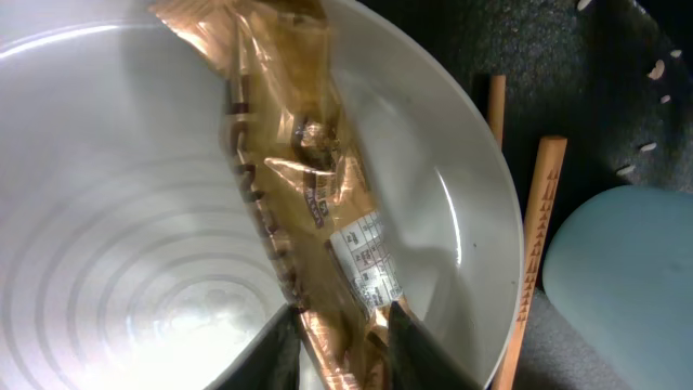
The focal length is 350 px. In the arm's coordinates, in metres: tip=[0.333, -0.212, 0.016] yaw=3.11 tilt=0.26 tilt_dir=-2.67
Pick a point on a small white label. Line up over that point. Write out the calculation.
Small white label: pixel (365, 258)
Spot straight below the gripper: (343, 320)
Error right in the image: about 0.005 m
Error up in the image: about 0.018 m
Image right, in the arm's axes = (cos(yaw), sin(yaw)) = (cos(3.11), sin(3.11)) = (-1.000, 0.032)
Image up, in the arm's axes = (-sin(yaw), cos(yaw)) = (-0.032, -1.000)
Move = error right * image right + error up * image up = 0.005 * (-1.000, 0.032) + 0.018 * (-0.032, -1.000) = (-0.006, -0.018) m
Goal = tip + move = (0.333, -0.212) + (-0.006, -0.018) = (0.327, -0.230) m
Distance to move = sqrt((-0.006)^2 + (-0.018)^2) = 0.019 m
Lined up to begin with (within 0.02 m)? 0.019 < 0.02, so yes
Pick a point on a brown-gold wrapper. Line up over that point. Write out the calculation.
Brown-gold wrapper: pixel (315, 206)
Spot straight below the gripper: (343, 320)
Error right in the image: about -0.007 m
Error up in the image: about 0.034 m
Image right, in the arm's axes = (cos(yaw), sin(yaw)) = (cos(3.11), sin(3.11)) = (-1.000, 0.032)
Image up, in the arm's axes = (-sin(yaw), cos(yaw)) = (-0.032, -1.000)
Move = error right * image right + error up * image up = -0.007 * (-1.000, 0.032) + 0.034 * (-0.032, -1.000) = (0.006, -0.034) m
Goal = tip + move = (0.333, -0.212) + (0.006, -0.034) = (0.339, -0.246) m
Distance to move = sqrt(0.006^2 + (-0.034)^2) = 0.035 m
Lined up to begin with (within 0.02 m)? 0.035 >= 0.02, so no
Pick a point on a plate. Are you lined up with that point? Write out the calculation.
Plate: pixel (131, 218)
Spot straight below the gripper: (343, 320)
Error right in the image: about -0.053 m
Error up in the image: about 0.028 m
Image right, in the arm's axes = (cos(yaw), sin(yaw)) = (cos(3.11), sin(3.11)) = (-1.000, 0.032)
Image up, in the arm's axes = (-sin(yaw), cos(yaw)) = (-0.032, -1.000)
Move = error right * image right + error up * image up = -0.053 * (-1.000, 0.032) + 0.028 * (-0.032, -1.000) = (0.052, -0.030) m
Goal = tip + move = (0.333, -0.212) + (0.052, -0.030) = (0.385, -0.242) m
Distance to move = sqrt(0.052^2 + (-0.030)^2) = 0.060 m
Lined up (within 0.02 m)? 0.060 >= 0.02, so no
